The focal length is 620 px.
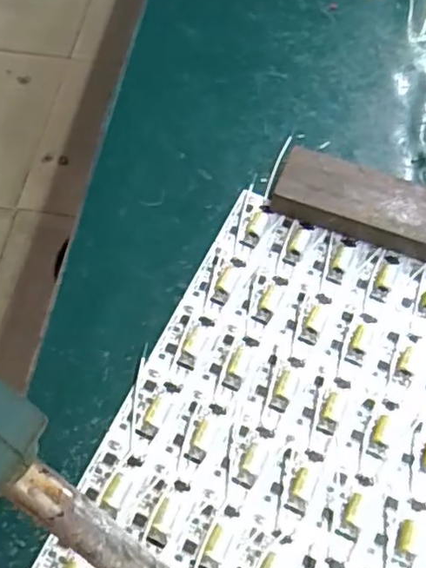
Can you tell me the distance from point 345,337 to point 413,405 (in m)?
0.041

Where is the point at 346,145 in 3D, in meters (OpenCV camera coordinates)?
(0.073, -0.076, 0.336)

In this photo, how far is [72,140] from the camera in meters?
1.205

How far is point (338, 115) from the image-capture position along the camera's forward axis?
1.127ft

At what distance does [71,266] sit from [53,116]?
1029mm

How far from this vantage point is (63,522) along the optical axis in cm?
17.6

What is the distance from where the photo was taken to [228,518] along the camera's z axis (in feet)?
0.826

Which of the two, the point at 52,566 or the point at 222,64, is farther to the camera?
the point at 222,64

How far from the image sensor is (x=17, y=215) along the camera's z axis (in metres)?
1.170

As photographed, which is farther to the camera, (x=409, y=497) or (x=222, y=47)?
(x=222, y=47)

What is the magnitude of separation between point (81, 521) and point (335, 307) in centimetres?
15.8

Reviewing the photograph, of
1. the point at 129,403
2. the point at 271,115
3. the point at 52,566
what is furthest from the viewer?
the point at 271,115

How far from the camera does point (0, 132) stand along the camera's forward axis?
1.267m

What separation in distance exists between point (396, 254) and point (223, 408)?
0.114 meters

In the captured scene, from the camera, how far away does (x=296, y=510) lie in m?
0.253

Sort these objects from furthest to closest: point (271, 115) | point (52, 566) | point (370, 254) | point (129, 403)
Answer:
point (271, 115)
point (370, 254)
point (129, 403)
point (52, 566)

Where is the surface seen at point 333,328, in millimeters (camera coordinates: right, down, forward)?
(55, 21, 285)

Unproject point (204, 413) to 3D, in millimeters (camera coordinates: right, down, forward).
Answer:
(-4, 56, 271)

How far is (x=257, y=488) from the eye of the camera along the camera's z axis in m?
0.256

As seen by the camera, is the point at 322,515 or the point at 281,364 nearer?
the point at 322,515

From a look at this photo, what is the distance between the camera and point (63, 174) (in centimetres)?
119.1

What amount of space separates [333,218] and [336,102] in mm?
86

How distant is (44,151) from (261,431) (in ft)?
3.505
